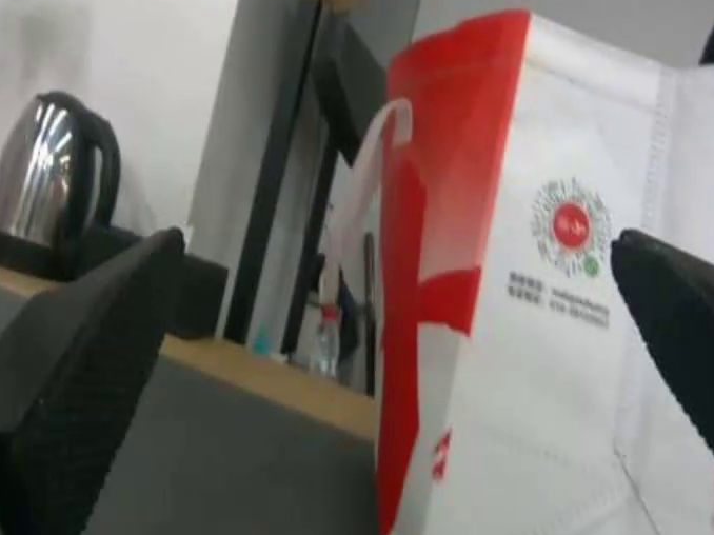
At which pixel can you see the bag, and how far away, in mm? x=606, y=306, 303 millimeters
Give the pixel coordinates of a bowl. Not visible.
